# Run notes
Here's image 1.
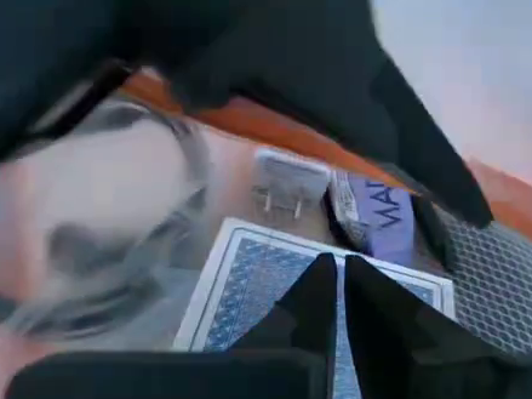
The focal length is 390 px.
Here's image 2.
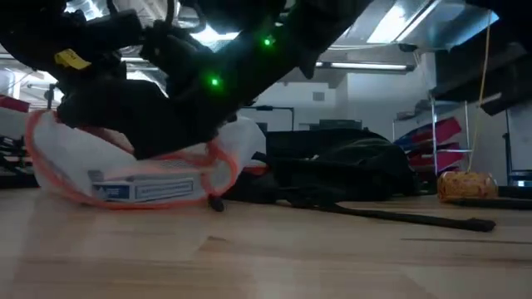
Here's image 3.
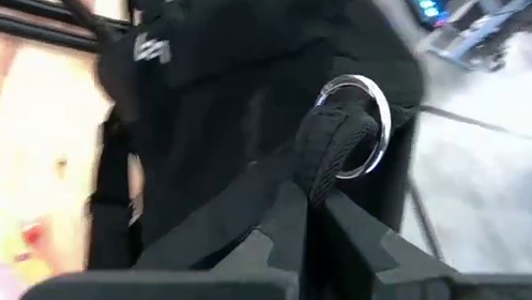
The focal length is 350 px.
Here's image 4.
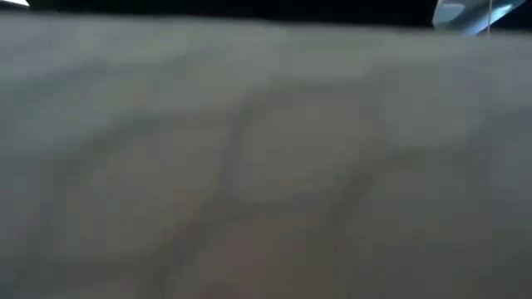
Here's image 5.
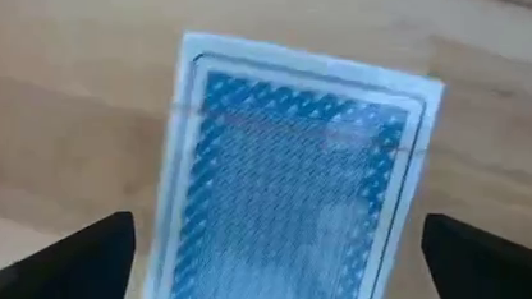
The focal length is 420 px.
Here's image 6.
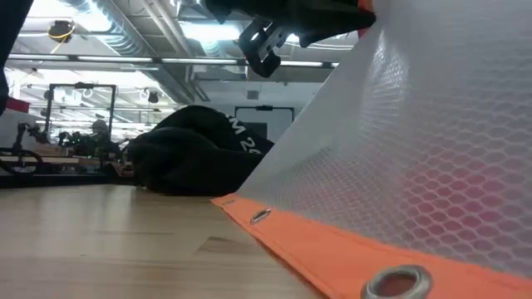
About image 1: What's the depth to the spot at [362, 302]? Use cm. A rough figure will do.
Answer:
8 cm
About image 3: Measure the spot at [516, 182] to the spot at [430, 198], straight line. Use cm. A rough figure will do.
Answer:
117 cm
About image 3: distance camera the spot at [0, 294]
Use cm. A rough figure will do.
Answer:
37 cm
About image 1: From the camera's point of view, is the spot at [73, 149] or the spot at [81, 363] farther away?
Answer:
the spot at [73, 149]
